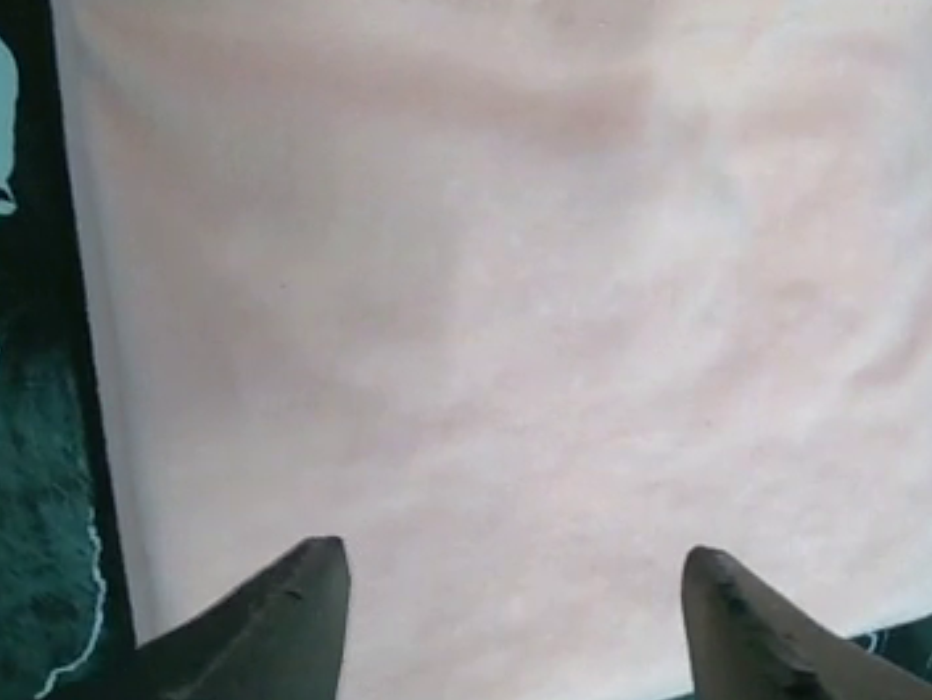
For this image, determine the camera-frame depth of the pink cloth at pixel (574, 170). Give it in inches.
Maybe 7.7 in.

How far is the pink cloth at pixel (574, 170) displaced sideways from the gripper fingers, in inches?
Roughly 0.4 in right.

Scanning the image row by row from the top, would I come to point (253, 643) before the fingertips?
No.

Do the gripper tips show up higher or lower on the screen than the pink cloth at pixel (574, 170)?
In the image, the gripper tips appear lower than the pink cloth at pixel (574, 170).

